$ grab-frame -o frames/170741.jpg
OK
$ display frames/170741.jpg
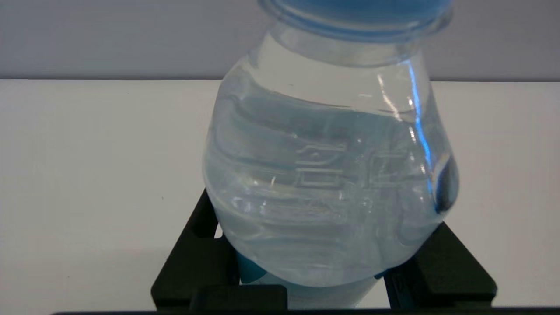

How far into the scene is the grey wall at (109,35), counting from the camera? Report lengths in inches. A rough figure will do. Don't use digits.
ten inches
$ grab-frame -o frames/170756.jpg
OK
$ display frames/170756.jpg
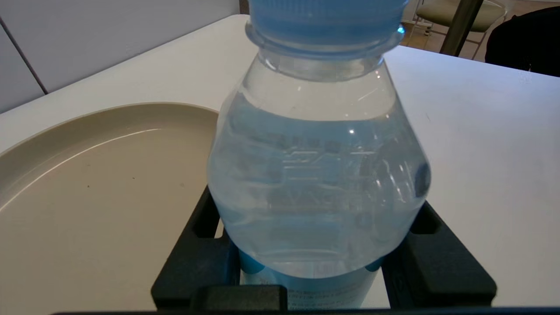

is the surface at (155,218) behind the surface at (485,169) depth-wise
no
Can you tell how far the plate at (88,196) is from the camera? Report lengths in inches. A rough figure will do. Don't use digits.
nine inches
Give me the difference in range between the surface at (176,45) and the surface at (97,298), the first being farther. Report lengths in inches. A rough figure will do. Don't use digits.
twelve inches
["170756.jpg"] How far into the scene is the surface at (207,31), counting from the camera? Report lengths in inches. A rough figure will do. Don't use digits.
twenty-one inches
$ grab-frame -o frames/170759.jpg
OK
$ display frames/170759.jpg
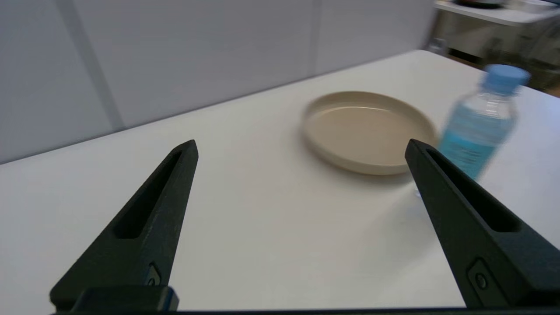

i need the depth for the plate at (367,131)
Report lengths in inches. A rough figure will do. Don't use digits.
nineteen inches
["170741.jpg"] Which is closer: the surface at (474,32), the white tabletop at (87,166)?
the white tabletop at (87,166)
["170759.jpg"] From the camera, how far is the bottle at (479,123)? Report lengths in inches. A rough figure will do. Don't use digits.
eleven inches
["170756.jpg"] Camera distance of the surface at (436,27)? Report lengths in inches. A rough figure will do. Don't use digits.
seventy-nine inches
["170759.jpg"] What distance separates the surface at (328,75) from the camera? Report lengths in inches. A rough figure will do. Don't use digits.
twenty-six inches
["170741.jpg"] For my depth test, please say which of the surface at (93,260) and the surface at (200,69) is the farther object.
the surface at (200,69)
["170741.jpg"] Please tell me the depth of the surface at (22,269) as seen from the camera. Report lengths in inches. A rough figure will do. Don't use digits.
six inches
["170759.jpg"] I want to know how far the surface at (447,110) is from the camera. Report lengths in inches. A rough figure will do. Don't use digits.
twenty-two inches
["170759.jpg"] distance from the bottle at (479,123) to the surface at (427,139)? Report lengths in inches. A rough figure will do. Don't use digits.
seven inches
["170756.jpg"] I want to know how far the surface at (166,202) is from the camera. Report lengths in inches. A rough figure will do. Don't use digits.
nine inches
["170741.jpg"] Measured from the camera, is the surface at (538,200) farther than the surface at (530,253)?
yes
